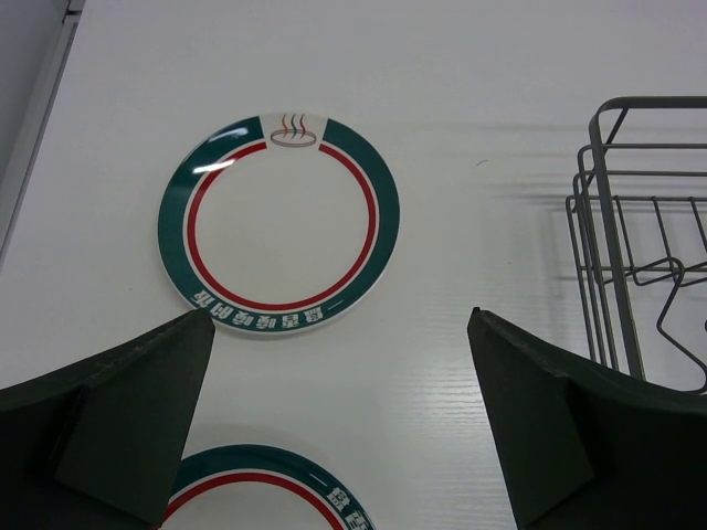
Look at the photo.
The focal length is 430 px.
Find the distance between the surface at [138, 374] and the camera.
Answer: 9.9 centimeters
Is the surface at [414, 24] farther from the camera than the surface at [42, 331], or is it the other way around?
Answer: the surface at [414, 24]
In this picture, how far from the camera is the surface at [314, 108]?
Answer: 41.5 centimeters
